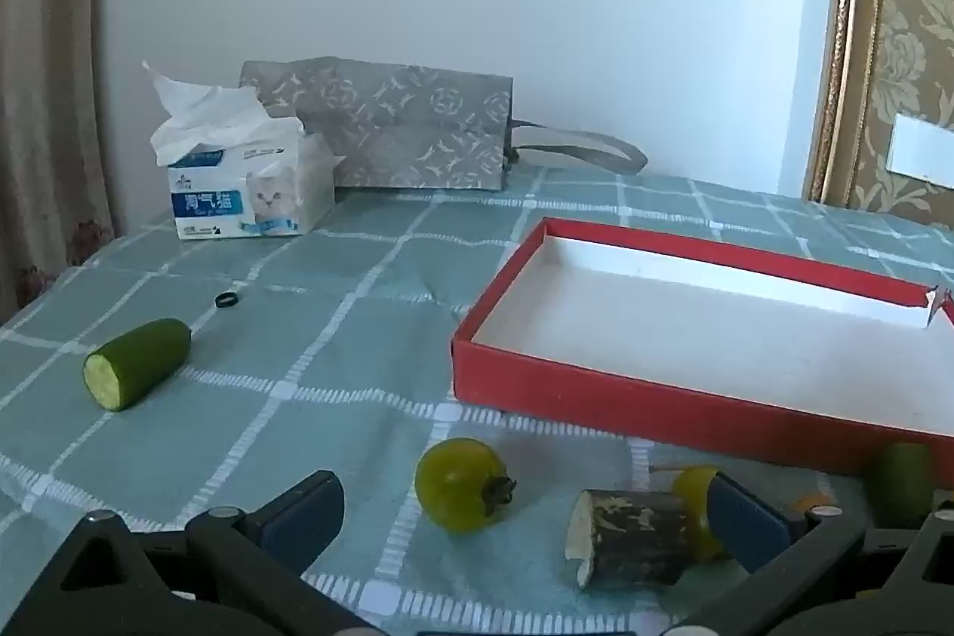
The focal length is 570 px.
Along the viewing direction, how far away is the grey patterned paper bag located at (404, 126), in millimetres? In this image, the depth of the grey patterned paper bag located at (404, 126) is roughly 522 millimetres.
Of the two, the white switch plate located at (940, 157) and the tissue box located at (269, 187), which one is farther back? Depth comparison of the white switch plate located at (940, 157) and the tissue box located at (269, 187): the farther is the white switch plate.
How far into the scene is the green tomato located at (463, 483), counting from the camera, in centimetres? In this image, the depth of the green tomato located at (463, 483) is roughly 18.9 centimetres.
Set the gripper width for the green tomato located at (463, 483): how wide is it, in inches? The breadth of the green tomato located at (463, 483) is about 1.3 inches.
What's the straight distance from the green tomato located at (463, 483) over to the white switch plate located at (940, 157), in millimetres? A straight line from the green tomato located at (463, 483) to the white switch plate located at (940, 157) would be 865 millimetres long.
